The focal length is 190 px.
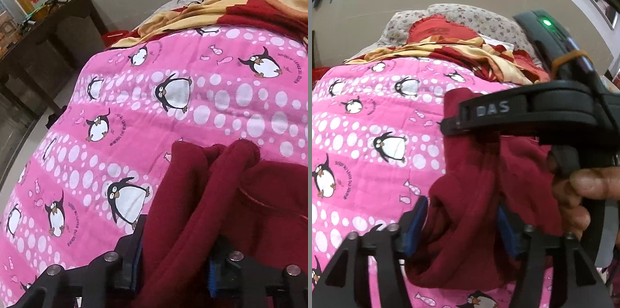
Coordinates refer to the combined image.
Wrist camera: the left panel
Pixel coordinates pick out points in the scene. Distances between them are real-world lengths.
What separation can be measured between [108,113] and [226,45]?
0.607 feet

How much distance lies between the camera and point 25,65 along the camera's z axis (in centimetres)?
158.5

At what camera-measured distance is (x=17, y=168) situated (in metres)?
1.594

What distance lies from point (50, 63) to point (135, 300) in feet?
7.923

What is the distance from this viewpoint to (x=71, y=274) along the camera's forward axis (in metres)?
0.066

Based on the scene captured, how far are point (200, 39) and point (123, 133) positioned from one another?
0.549 feet

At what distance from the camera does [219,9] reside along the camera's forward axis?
0.725 feet

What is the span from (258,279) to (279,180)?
0.105m

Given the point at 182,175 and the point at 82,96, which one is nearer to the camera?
the point at 182,175

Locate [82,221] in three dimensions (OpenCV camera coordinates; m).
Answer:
(-0.089, 0.079, 0.214)

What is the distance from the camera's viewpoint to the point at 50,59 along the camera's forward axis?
5.958 ft

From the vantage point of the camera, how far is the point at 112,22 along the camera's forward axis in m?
1.357

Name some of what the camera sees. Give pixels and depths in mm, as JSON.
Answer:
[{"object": "pink penguin quilt", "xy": [205, 110], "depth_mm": 203}]

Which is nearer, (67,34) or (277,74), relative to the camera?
(277,74)

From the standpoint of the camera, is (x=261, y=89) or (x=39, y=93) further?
(x=39, y=93)

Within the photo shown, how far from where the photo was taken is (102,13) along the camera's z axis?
128.8 cm

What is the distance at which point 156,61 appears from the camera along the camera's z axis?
255 millimetres

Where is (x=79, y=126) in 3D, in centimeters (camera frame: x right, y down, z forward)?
(-11.3, -4.3, 27.8)
